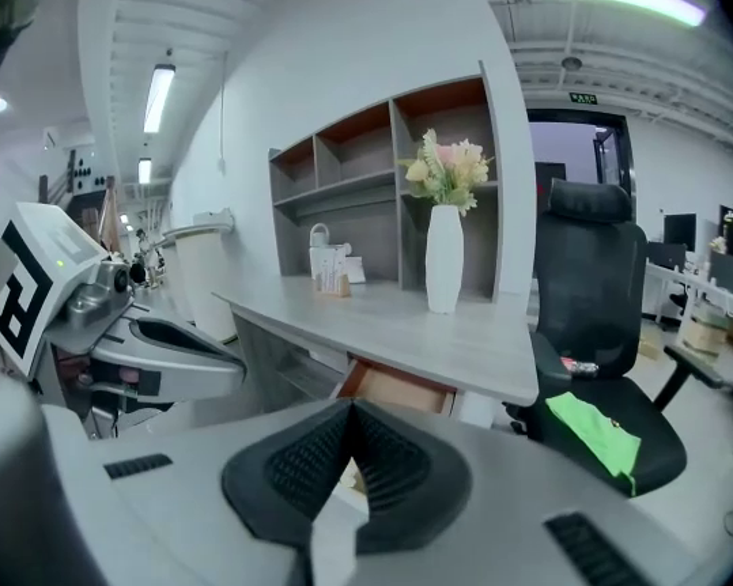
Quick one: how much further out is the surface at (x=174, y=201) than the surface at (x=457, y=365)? About 2.633 meters.
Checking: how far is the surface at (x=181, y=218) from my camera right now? About 2.679 meters.
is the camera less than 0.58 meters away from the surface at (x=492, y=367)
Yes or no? Yes.
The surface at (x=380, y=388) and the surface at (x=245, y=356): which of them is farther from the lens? The surface at (x=245, y=356).
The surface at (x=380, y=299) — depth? About 0.519 meters.
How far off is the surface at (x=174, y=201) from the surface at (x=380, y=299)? About 4.800 meters.
